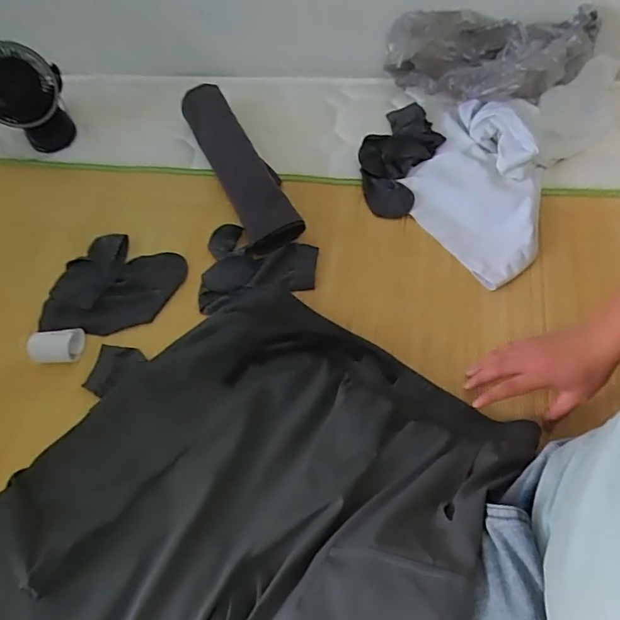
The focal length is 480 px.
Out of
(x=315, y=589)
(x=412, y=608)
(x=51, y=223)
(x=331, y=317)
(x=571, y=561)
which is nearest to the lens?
(x=571, y=561)

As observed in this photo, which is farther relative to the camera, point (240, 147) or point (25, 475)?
point (240, 147)

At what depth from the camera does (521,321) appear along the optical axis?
2.194 feet

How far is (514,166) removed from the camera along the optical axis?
2.571 feet

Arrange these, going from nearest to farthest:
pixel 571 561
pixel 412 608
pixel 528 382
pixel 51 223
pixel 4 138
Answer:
pixel 571 561, pixel 412 608, pixel 528 382, pixel 51 223, pixel 4 138

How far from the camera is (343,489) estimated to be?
0.53 metres

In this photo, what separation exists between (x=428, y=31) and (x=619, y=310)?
1.990 feet

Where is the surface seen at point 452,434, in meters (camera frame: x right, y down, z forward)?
(0.170, 0.148, 0.570)

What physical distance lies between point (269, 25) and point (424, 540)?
2.760 feet

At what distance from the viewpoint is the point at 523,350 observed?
0.58 metres

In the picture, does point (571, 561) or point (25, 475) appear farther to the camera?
point (25, 475)

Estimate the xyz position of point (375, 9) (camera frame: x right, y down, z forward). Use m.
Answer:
(0.113, -0.515, 0.819)

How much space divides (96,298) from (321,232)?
0.36 meters

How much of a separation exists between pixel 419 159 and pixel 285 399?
0.48m

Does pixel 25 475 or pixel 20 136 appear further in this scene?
pixel 20 136

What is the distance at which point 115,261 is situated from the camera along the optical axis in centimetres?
75.2

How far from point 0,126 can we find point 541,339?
0.98 meters

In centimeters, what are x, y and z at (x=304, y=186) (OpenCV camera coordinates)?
(-1.0, -20.9, 81.2)

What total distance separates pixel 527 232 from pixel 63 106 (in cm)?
91.0

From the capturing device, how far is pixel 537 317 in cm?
67.0

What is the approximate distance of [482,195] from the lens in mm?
762

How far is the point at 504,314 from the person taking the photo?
67.1 cm

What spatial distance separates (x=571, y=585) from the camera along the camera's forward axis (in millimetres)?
278
